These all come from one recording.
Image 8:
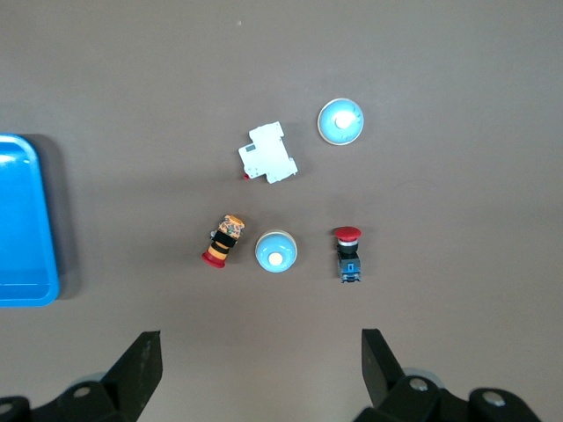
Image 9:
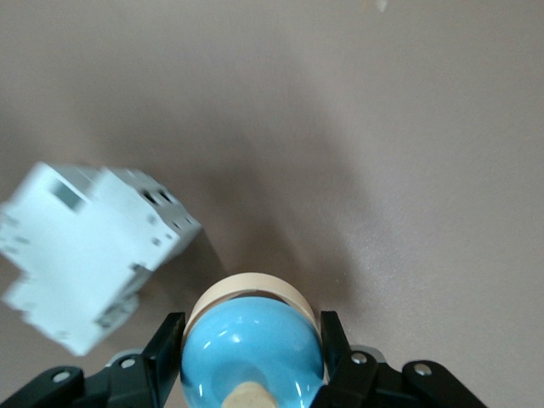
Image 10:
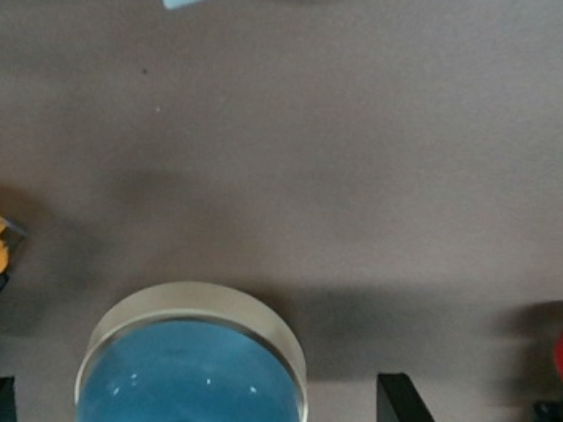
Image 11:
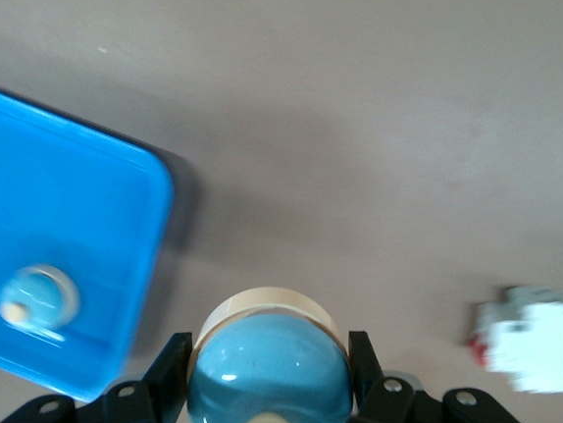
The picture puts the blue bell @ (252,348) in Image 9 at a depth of 0.12 m.
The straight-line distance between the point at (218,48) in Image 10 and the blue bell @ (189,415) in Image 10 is 0.09 m.
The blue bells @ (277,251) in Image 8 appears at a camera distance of 0.50 m.
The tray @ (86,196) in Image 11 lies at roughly 0.37 m from the camera.
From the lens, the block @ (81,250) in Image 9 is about 0.14 m away.
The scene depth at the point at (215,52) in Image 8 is 0.47 m.
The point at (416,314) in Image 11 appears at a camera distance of 0.34 m.
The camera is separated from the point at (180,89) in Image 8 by 0.48 m.
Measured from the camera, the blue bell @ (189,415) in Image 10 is 0.14 m away.
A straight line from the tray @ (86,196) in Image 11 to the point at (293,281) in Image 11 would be 0.21 m long.
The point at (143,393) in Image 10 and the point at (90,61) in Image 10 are 0.08 m apart.
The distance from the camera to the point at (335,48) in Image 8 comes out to 0.47 m.
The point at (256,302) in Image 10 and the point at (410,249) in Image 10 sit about 0.04 m from each other.
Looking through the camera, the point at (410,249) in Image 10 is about 0.16 m away.
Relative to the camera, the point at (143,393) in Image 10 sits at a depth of 0.14 m.
